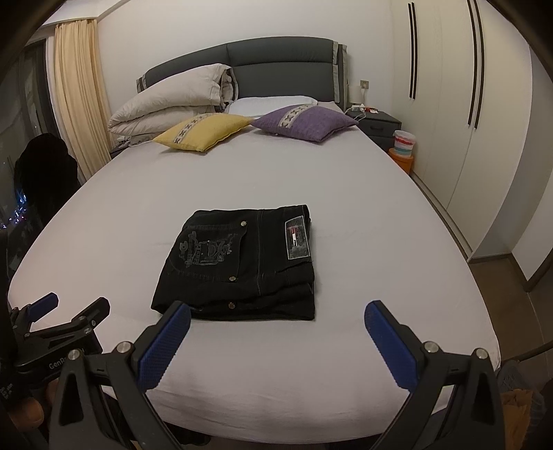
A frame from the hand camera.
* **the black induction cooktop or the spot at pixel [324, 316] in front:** Not in view
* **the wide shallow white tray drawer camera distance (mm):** Wide shallow white tray drawer not visible
* **estimated 3D distance, the spot at pixel [358, 132] to the spot at pixel [302, 61] (mm):** 1234
* **nightstand pixel:** [377, 126]
